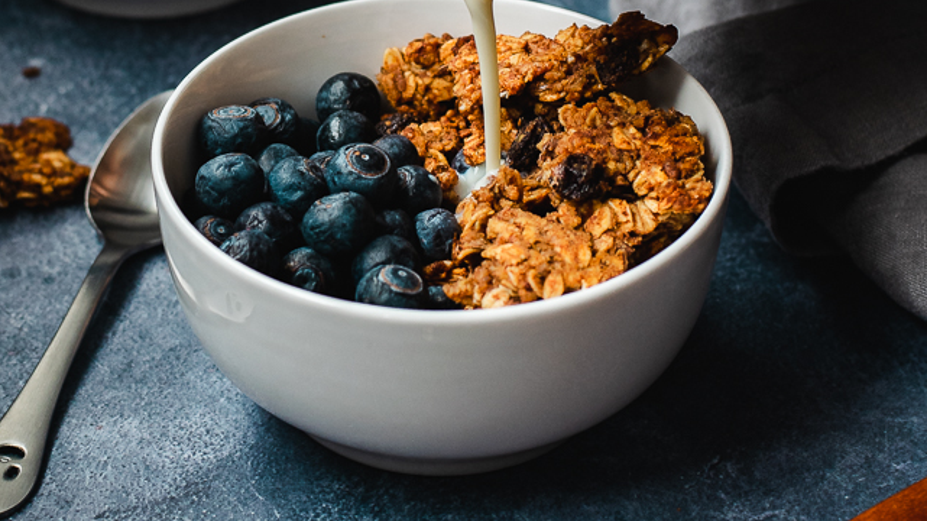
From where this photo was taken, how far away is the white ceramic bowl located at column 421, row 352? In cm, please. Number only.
44.0
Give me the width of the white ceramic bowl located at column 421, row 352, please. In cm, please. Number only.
12.6
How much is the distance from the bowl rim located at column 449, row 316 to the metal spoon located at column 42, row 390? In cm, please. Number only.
12.4
